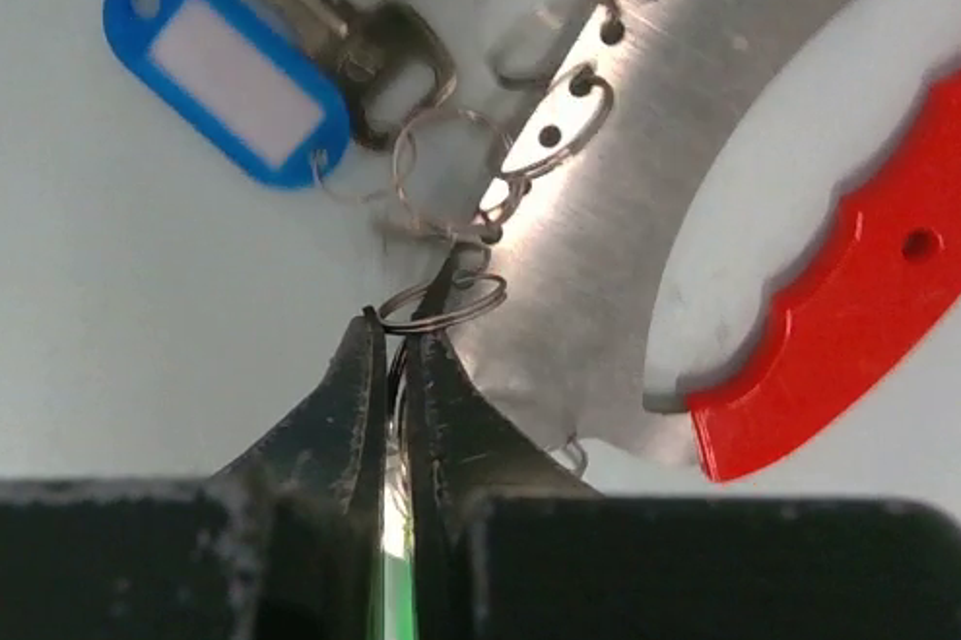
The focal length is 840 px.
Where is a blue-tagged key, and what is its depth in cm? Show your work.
Location: (198, 45)
Edge pixels: (182, 117), (269, 23)
Size in the image = √((269 - 182)² + (117 - 23)²) = 128 px
Real size ≈ 2.2 cm
Distance from the camera = focal length · real size / size in the image = 840 · 2.2 / 128 = 14.4 cm
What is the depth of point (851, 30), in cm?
14.3
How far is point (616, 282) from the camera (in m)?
0.158
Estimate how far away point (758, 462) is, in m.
0.167
